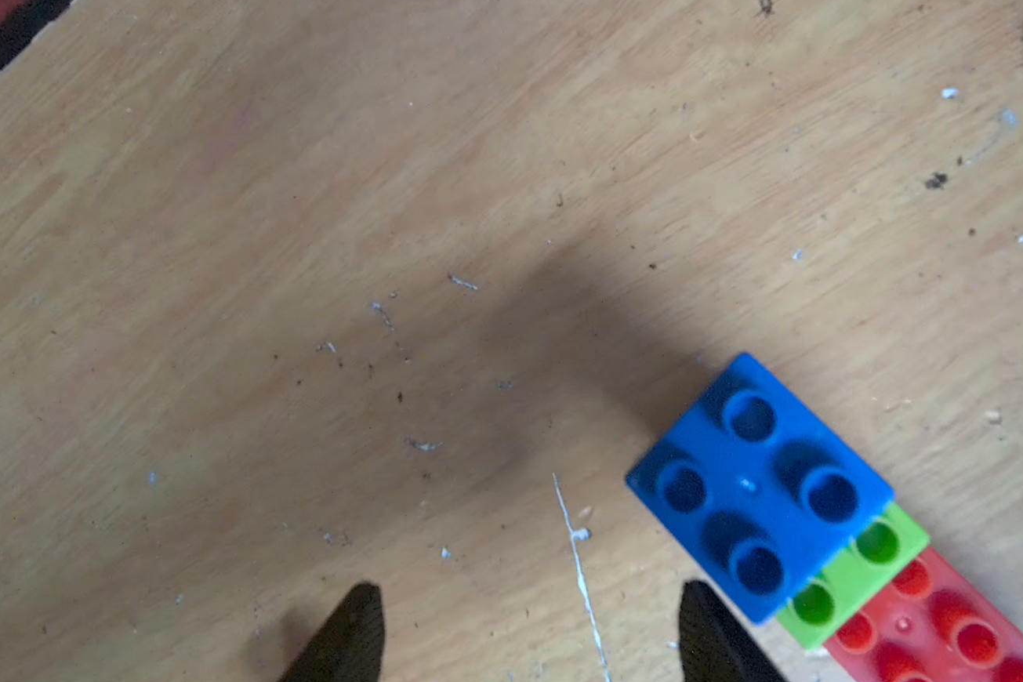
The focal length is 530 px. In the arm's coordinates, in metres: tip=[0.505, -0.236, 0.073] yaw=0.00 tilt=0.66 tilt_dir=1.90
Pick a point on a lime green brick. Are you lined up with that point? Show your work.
Lime green brick: at (869, 562)
Going straight down, the gripper lands at: (569, 526)
Error right in the picture ≈ 0.063 m
Error up in the picture ≈ 0.005 m, after correcting for the viewing angle (in raw pixels, the point is below the landing spot)
Picture right, in the arm's axes = (cos(yaw), sin(yaw)) = (cos(0.00), sin(0.00)) = (1.000, 0.000)
Picture up, in the arm's axes = (-sin(yaw), cos(yaw)) = (0.000, 1.000)
Move = error right · picture right + error up · picture up = 0.063 · (1.000, 0.000) + 0.005 · (0.000, 1.000) = (0.063, 0.005) m
New position = tip + move = (0.505, -0.236) + (0.063, 0.005) = (0.568, -0.231) m
Distance to move = √(0.063² + 0.005²) = 0.063 m
Lined up (within 0.02 m)? 0.063 ≥ 0.02, so no
